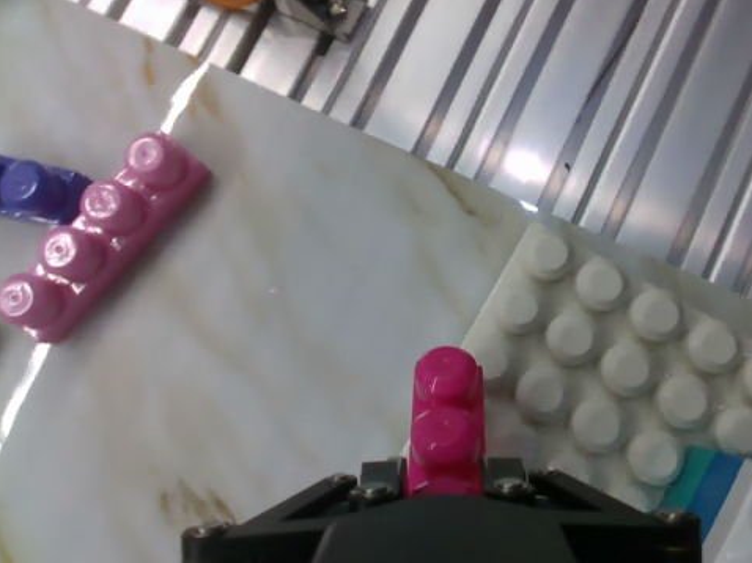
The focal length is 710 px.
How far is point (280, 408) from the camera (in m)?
0.388
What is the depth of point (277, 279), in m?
0.397
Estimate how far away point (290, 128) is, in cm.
40.9
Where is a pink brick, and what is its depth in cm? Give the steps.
Pixel: (129, 203)
Edge pixels: (20, 324), (181, 147)
Size in pixels = √((181 − 20)² + (324 − 147)²) = 239 px
True size ≈ 11.9 cm
Depth = focal length × true size / size in pixels = 710 × 11.9 / 239 = 35.4 cm
